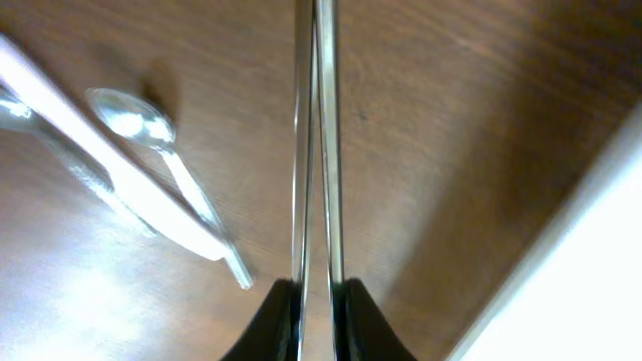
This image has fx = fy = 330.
The spot at pixel x=37, y=343 appears at a camera distance of twenty-eight centimetres.
Measured from the camera, the spot at pixel x=421, y=62 is fifteen centimetres away.
distance from the spot at pixel x=421, y=62 to the spot at pixel x=621, y=35 is roughly eight centimetres
The estimated depth of the spot at pixel x=49, y=137 from the camera is twenty centimetres.
